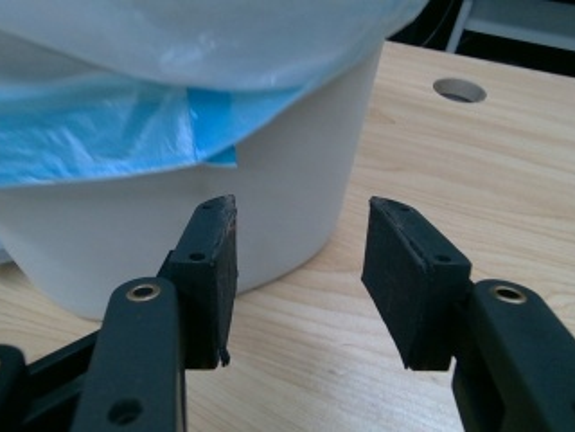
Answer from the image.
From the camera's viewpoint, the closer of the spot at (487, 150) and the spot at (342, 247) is the spot at (342, 247).
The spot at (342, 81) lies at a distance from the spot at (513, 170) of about 215 mm.
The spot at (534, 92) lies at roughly 394 mm from the camera.
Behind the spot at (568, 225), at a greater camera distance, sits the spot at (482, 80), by 142 mm.
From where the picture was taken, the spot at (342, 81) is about 152 mm away.
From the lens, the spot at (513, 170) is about 304 mm away.
